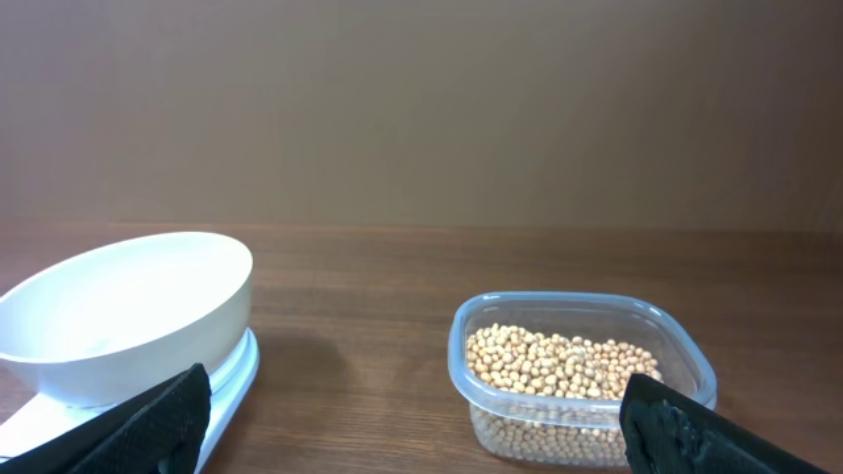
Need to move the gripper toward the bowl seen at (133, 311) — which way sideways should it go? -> left
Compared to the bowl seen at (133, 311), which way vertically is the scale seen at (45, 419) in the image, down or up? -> down
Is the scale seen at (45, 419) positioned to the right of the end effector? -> no
